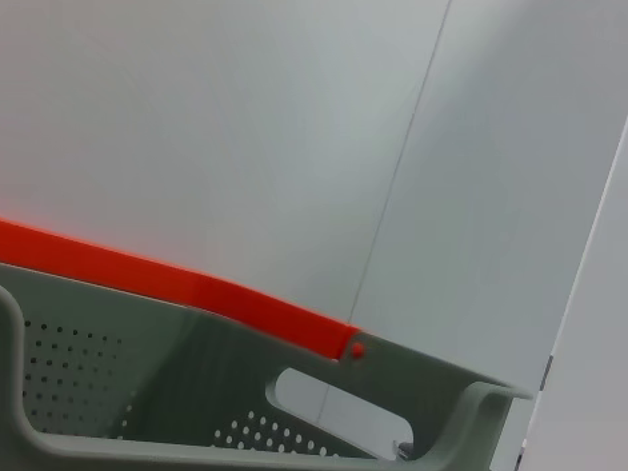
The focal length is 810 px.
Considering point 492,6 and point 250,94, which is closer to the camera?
point 250,94

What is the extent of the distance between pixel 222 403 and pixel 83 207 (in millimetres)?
151

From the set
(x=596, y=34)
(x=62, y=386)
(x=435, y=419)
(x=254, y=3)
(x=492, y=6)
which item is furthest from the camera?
(x=596, y=34)

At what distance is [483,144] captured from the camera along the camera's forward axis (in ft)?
2.493

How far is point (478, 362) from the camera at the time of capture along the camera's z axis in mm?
842

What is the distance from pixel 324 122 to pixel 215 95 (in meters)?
0.105

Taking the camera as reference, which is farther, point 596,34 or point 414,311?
point 596,34

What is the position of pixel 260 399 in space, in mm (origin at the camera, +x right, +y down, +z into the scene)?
(-33, 103, 504)

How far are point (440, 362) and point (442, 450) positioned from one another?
0.106m

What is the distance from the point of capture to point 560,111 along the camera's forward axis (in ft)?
2.762

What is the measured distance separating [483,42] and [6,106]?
43.6 centimetres

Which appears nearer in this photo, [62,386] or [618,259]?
[62,386]

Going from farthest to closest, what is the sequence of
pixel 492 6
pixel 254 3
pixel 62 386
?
pixel 492 6, pixel 254 3, pixel 62 386

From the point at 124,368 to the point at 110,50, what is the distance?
7.62 inches

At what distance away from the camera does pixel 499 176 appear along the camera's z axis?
79.1 centimetres

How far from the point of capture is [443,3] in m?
0.672

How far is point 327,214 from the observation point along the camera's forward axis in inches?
24.88

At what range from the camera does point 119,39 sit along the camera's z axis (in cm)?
47.2

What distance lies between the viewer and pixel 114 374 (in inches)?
19.63

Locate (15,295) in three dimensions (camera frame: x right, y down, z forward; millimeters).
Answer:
(-168, 34, 450)

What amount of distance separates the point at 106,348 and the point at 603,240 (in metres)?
0.643

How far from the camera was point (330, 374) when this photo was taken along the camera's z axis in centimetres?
48.1

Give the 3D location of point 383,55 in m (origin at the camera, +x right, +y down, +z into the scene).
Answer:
(0.053, -0.138, 0.636)
